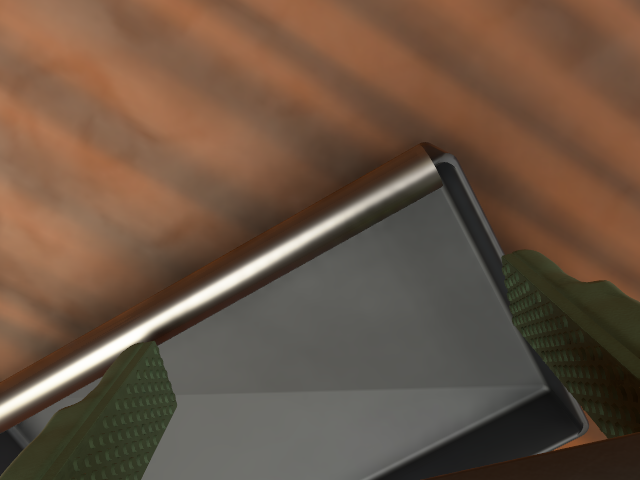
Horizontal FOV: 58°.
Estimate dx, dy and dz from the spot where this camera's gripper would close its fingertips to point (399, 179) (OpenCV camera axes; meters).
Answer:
(0.021, -0.049, 0.001)

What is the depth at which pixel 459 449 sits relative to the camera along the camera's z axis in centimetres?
25.7

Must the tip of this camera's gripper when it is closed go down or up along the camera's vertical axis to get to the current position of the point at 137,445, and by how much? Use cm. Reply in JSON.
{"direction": "down", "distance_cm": 2.5}

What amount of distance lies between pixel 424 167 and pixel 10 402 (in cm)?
16.1

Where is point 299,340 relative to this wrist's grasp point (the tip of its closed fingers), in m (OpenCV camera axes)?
(-0.013, 0.014, 0.064)

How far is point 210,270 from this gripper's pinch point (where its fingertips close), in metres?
0.046

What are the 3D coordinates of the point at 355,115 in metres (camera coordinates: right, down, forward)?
(0.014, -0.049, 0.226)

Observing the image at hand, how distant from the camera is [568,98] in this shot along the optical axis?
0.228 metres

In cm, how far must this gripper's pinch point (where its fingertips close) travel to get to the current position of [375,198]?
4.5

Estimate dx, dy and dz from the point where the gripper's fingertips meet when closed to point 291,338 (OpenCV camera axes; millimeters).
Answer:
(-16, 13, 63)

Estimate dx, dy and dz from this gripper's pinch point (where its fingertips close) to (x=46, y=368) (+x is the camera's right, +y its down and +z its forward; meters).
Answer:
(-0.098, 0.015, 0.015)

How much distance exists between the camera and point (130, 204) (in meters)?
0.231

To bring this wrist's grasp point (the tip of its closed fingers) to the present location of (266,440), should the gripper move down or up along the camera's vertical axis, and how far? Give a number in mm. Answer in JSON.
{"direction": "down", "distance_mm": 61}

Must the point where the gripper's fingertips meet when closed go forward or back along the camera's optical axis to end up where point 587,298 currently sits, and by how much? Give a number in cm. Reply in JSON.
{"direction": "back", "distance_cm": 5.3}

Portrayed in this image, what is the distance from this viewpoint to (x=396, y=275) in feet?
0.791

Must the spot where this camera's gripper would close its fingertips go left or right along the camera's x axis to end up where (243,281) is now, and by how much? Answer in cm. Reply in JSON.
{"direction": "left", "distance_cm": 2.9}

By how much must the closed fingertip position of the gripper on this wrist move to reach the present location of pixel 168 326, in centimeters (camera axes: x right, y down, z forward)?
(-5.5, 0.0, 1.1)

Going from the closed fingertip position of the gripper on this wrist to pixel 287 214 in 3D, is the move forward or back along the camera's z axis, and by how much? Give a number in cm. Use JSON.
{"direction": "forward", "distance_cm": 5.2}
